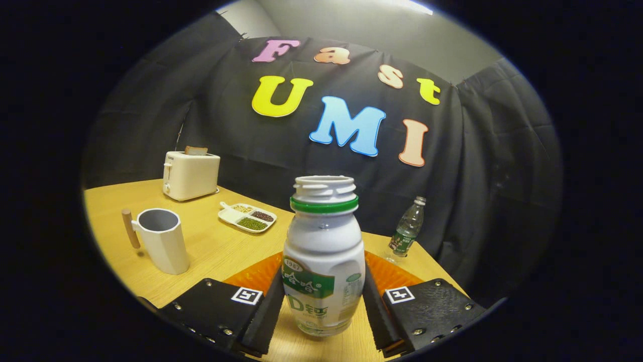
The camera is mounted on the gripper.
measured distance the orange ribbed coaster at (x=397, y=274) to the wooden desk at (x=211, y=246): 331 millimeters
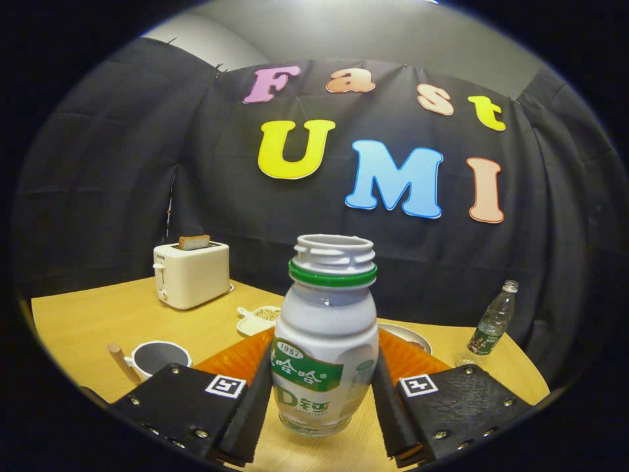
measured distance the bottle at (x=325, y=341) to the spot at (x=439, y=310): 762 millimeters
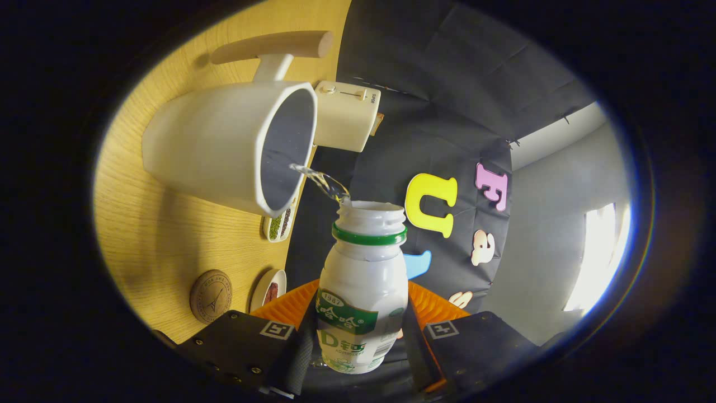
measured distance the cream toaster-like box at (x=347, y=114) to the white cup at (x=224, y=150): 373 millimeters
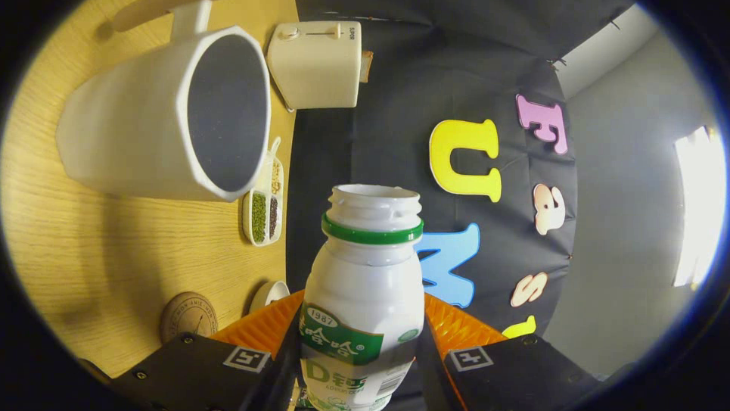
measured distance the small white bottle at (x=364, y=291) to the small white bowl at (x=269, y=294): 289 millimeters
